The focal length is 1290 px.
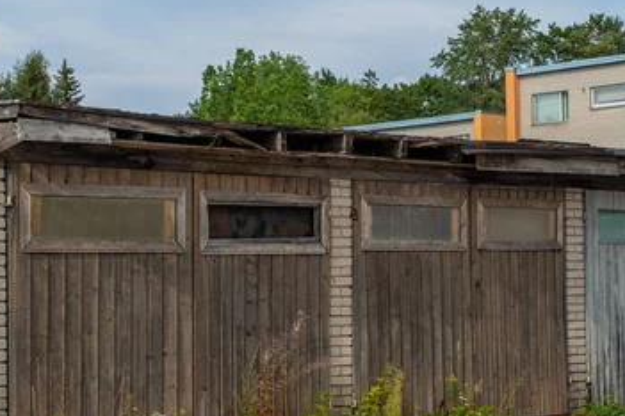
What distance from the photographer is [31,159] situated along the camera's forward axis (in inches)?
410

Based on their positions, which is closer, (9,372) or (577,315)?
(9,372)

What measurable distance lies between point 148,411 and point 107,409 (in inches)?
16.9

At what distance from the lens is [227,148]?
11530 millimetres

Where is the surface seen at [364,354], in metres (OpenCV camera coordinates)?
(0.52, 1.48, 12.97)

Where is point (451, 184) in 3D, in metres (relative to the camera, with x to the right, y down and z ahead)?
(1.49, -0.26, 13.86)

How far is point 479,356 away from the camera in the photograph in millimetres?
13977

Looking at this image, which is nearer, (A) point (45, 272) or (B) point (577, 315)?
(A) point (45, 272)

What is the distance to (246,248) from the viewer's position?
12010mm

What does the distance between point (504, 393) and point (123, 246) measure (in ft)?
16.8

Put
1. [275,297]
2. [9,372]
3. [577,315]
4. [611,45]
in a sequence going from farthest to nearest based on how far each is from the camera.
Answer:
[611,45], [577,315], [275,297], [9,372]

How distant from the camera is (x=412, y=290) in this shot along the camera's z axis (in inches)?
530

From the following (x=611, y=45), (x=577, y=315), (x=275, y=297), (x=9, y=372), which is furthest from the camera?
(x=611, y=45)

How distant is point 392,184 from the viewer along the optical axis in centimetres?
1329

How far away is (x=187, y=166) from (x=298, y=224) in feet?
4.85

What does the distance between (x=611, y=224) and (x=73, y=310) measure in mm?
7532

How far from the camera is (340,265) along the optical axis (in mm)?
12812

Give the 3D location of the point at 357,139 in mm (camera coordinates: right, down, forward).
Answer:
(435, -669, 12603)

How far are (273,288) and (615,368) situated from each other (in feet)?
17.4

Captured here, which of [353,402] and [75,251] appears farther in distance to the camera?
[353,402]

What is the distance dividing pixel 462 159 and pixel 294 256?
2.37 m

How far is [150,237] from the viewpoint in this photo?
1131 centimetres

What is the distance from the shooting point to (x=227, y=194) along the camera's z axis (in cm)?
1183
